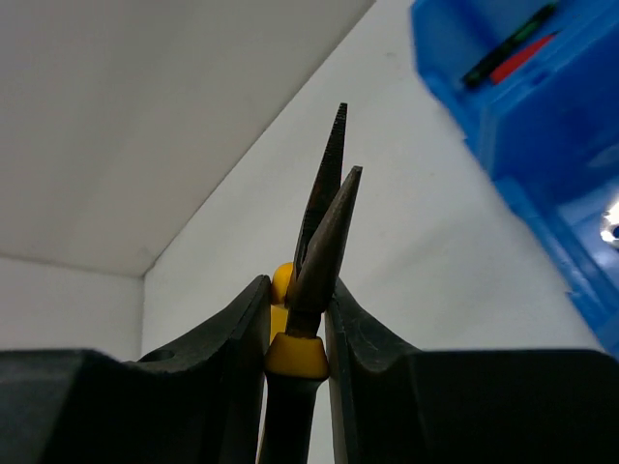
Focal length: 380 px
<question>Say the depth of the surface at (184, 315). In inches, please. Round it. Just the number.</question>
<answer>30</answer>
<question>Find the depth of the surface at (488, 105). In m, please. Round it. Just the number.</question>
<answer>0.25</answer>
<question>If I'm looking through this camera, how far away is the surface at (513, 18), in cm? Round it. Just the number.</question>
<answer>35</answer>
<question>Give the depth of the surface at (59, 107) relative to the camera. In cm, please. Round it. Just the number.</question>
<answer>60</answer>
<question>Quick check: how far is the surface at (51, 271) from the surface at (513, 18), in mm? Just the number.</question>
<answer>1022</answer>
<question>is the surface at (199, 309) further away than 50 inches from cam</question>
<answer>no</answer>
